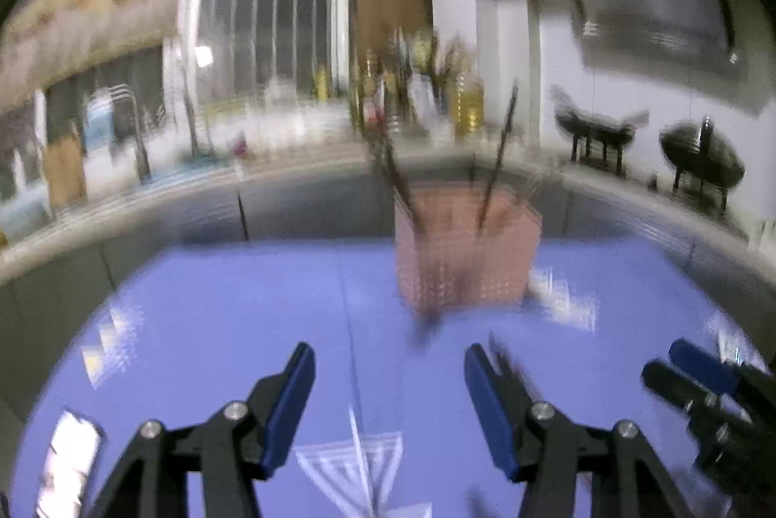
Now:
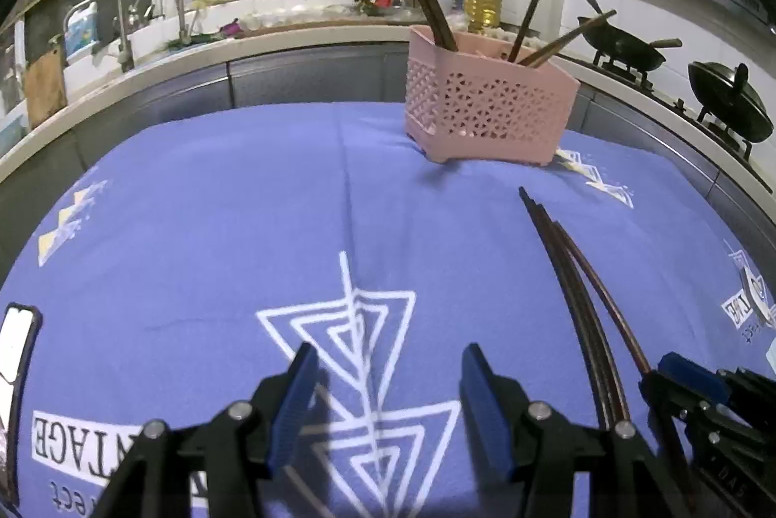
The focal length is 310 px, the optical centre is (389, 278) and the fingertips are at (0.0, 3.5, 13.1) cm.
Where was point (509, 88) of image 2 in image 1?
[478, 256]
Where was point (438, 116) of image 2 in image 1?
[420, 288]
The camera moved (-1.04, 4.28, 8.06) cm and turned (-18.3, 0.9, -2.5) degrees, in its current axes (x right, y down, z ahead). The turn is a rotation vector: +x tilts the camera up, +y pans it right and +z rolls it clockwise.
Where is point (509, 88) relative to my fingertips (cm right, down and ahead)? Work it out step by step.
In image 1: (478, 256)
Lens distortion: too large to triangulate
Estimated depth: about 21.8 cm
Right of the camera: about 10.4 cm
Down from the camera: about -16.5 cm
From the fingertips = (right, down, depth) - fingertips = (10.4, -16.5, 21.8) - (0.0, 3.5, 13.1) = (10.4, -20.0, 8.7) cm
Is that point where the fingertips would close? no
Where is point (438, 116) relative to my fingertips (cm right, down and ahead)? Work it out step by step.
In image 1: (420, 288)
Lens distortion: too large to triangulate
Estimated depth: about 23.1 cm
Right of the camera: about 4.1 cm
Down from the camera: about -13.5 cm
From the fingertips = (right, down, depth) - fingertips = (4.1, -13.5, 23.1) - (0.0, 3.5, 13.1) = (4.1, -17.0, 10.0) cm
Is that point where the fingertips would close? no
